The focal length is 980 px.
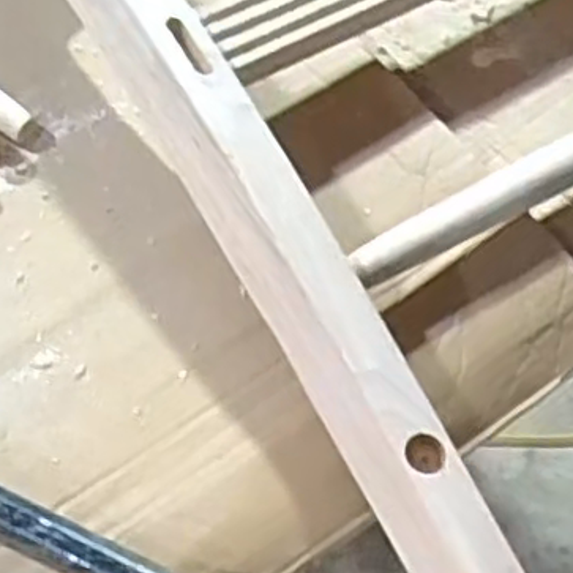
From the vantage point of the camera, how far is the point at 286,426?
48.8cm

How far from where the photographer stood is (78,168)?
577 millimetres

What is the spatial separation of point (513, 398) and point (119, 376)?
0.675ft

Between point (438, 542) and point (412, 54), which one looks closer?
point (438, 542)

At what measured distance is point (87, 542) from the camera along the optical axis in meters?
0.450

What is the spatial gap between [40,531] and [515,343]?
0.256 metres

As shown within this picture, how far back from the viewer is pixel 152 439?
0.490 meters

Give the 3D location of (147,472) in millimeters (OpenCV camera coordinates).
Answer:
(-68, 92, 479)

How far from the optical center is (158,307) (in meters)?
0.529

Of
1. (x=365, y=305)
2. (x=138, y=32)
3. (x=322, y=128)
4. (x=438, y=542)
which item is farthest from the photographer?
(x=322, y=128)

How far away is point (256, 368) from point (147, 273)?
8.2 cm

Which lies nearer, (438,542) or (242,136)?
(438,542)

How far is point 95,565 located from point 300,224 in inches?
7.37

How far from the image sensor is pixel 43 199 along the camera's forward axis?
0.571 meters

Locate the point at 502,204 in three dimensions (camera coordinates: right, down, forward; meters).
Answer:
(0.111, -0.041, 0.503)

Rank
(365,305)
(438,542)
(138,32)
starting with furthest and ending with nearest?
1. (138,32)
2. (365,305)
3. (438,542)

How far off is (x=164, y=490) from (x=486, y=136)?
27.5cm

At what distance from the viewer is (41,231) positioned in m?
0.559

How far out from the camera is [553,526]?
1.253m

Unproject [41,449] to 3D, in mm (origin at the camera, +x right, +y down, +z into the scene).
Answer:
(-122, 82, 489)

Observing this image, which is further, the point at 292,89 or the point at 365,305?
the point at 292,89

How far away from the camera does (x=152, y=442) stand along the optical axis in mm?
489

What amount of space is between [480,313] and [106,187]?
22.3 centimetres
